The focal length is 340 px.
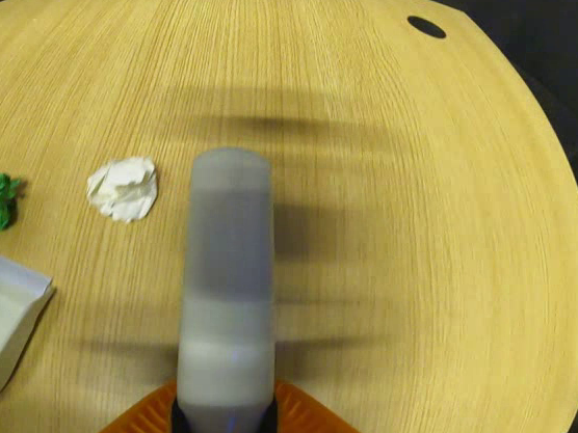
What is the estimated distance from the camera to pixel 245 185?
119 mm

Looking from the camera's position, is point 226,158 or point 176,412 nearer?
point 176,412

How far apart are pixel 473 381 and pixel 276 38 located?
36.5 centimetres

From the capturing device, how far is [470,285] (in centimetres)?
20.7

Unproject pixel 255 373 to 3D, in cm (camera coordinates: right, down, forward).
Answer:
(-0.9, 5.7, 9.6)

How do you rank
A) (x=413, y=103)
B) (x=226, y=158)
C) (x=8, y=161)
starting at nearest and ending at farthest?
(x=226, y=158), (x=8, y=161), (x=413, y=103)

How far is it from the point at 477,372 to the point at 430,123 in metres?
0.225

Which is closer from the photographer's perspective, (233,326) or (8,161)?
(233,326)

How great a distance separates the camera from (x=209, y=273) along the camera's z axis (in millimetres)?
105

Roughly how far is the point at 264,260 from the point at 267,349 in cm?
3.4

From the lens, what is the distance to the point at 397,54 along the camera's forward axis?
0.309 metres

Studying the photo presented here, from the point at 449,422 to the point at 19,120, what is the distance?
42.1 cm

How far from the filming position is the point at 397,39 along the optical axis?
32.6 centimetres

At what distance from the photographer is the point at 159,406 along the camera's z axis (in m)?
0.091

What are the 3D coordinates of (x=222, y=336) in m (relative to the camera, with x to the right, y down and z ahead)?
(-0.020, 0.043, 0.098)

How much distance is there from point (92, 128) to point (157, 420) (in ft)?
0.728

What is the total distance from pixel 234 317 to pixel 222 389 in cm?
2.8

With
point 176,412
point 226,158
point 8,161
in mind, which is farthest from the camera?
point 8,161

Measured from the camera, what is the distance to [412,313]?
0.625 feet

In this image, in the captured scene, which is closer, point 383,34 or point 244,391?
point 244,391

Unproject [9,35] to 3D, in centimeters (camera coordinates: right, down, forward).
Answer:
(-32.8, -27.9, 24.8)

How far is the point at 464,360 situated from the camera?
0.184 m

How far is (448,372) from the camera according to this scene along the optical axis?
17.9cm
